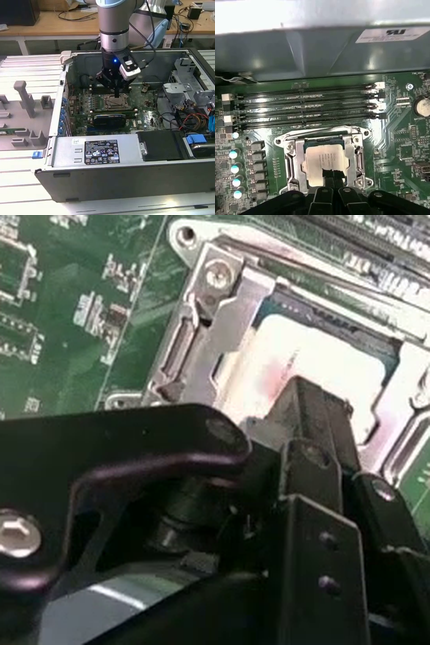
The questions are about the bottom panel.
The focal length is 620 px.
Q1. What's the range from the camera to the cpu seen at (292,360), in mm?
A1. 177 millimetres

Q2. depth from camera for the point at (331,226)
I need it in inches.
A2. 6.5 inches

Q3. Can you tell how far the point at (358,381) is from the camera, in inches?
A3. 7.0 inches

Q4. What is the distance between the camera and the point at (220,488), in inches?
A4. 4.4 inches

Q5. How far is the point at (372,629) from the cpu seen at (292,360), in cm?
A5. 9.9 centimetres

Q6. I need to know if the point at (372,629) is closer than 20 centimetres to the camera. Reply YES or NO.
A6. YES

